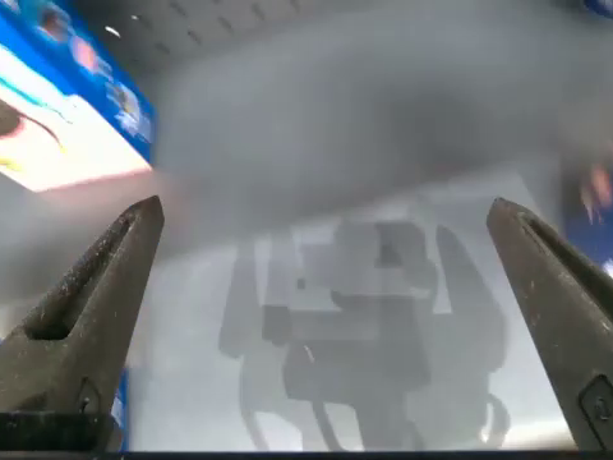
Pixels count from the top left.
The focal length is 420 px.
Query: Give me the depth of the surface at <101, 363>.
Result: Approximately 87 millimetres
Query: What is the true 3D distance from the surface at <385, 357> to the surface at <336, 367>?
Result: Approximately 24 millimetres
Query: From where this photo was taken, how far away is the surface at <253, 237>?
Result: Approximately 242 millimetres
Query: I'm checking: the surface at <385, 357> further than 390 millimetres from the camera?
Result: No
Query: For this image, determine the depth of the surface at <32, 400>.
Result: Approximately 66 millimetres
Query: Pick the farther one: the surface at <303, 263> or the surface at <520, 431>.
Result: The surface at <303, 263>
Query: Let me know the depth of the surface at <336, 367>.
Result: Approximately 204 millimetres
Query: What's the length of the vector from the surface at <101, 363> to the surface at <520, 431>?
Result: Approximately 173 millimetres
